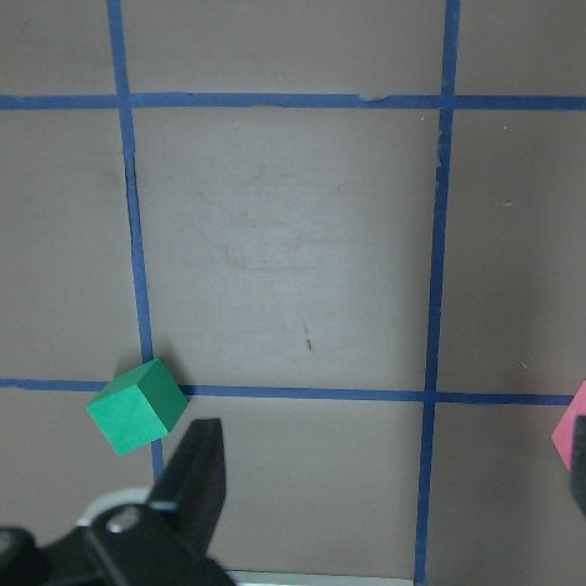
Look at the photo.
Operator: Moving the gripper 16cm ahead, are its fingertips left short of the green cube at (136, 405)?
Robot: yep
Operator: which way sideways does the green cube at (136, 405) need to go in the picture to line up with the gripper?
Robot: right
